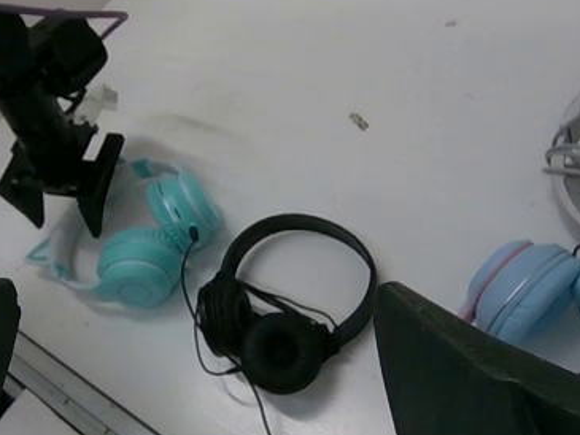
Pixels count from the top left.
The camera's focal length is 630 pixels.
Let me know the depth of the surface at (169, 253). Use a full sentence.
The estimated depth of the surface at (169, 253) from the camera is 59.2 centimetres.
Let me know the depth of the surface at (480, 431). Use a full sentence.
The estimated depth of the surface at (480, 431) from the camera is 9.3 centimetres.
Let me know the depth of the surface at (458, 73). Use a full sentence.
The estimated depth of the surface at (458, 73) from the camera is 69.0 centimetres.
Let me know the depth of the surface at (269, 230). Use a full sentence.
The estimated depth of the surface at (269, 230) from the camera is 61.8 centimetres.
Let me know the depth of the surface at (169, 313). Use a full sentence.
The estimated depth of the surface at (169, 313) from the camera is 61.9 centimetres.
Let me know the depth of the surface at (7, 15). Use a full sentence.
The estimated depth of the surface at (7, 15) from the camera is 51.7 centimetres.
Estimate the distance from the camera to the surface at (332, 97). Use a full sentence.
The estimated depth of the surface at (332, 97) from the camera is 72.5 centimetres.
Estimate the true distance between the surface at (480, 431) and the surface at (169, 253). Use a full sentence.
The segment joining the surface at (480, 431) and the surface at (169, 253) has a length of 51.8 centimetres.
